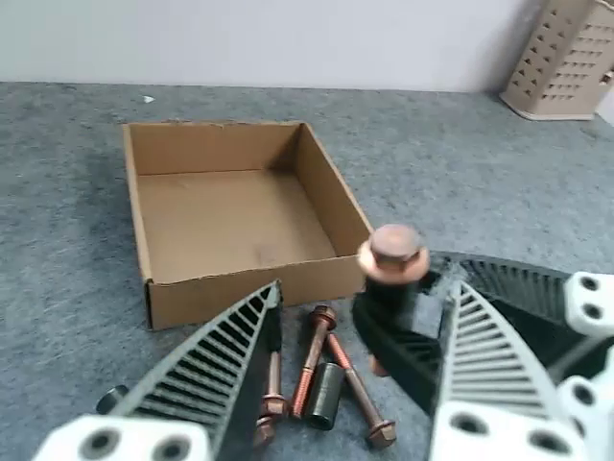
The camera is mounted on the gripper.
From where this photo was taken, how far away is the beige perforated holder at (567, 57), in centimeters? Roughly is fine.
54 cm.
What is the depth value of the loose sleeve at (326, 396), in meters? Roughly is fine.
0.24 m.
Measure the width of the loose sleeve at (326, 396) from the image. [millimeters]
16 mm.
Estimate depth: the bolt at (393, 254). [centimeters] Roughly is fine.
12 cm.
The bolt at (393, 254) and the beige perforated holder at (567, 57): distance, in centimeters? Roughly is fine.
56 cm.
